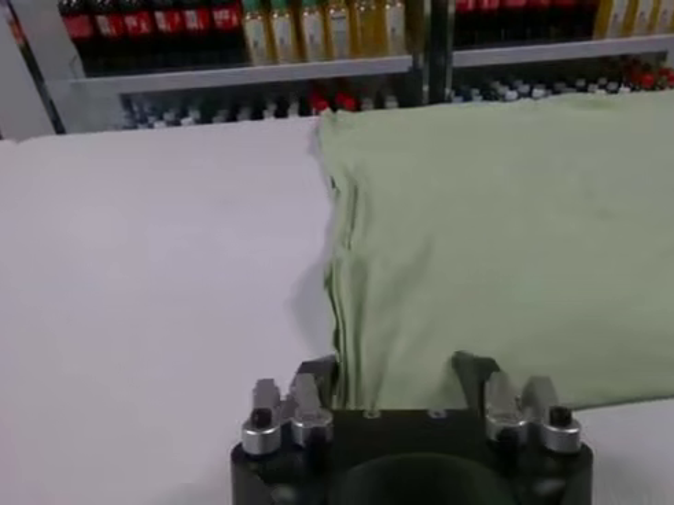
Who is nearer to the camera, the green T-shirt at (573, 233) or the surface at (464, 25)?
The green T-shirt at (573, 233)

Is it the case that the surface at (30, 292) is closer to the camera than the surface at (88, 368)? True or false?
False

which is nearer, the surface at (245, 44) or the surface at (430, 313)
The surface at (430, 313)

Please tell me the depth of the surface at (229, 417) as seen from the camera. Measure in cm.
22.8 centimeters

